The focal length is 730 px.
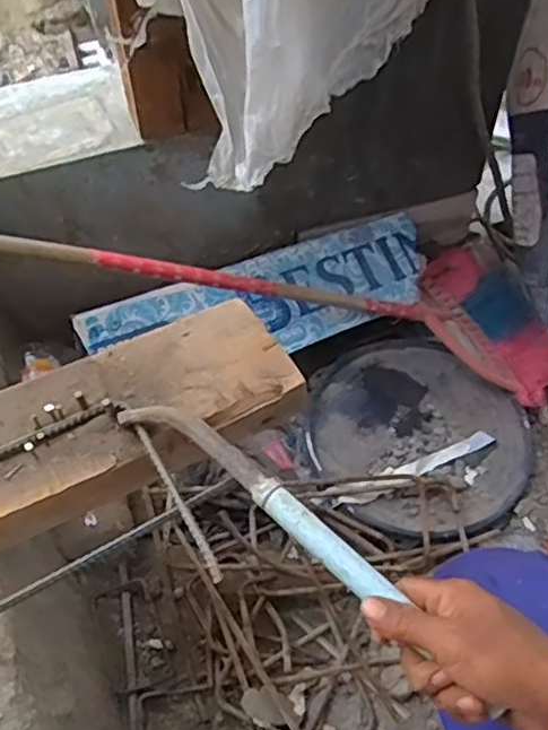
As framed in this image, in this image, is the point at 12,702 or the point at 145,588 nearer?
the point at 12,702

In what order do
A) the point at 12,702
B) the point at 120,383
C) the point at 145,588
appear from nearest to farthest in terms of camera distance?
the point at 12,702, the point at 120,383, the point at 145,588

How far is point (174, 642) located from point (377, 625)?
439mm

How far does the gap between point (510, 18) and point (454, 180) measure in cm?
21.5

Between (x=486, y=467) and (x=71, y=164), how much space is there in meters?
0.599

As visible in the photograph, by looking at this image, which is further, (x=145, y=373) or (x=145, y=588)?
(x=145, y=588)

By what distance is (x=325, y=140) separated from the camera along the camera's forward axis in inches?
35.13

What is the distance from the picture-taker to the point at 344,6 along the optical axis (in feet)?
1.771

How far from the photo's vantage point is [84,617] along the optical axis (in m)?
0.809

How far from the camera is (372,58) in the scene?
590 mm

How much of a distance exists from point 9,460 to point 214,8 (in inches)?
14.64

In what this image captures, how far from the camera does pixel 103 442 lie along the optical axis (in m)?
0.560

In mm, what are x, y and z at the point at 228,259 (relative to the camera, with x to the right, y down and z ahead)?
(-58, -136, 999)

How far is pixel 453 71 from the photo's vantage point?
34.44 inches

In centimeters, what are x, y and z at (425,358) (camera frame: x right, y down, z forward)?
(21.0, -0.5, 99.4)

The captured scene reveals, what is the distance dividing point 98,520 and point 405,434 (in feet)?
1.289

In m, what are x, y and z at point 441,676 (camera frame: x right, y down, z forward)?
(0.103, 0.192, 0.425)

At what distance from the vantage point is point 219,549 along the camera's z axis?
85.9cm

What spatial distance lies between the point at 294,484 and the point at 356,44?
1.619 feet

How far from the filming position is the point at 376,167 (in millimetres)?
960

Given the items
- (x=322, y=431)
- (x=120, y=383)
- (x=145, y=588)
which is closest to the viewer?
(x=120, y=383)

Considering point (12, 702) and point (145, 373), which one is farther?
point (145, 373)

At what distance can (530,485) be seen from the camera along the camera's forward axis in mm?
895
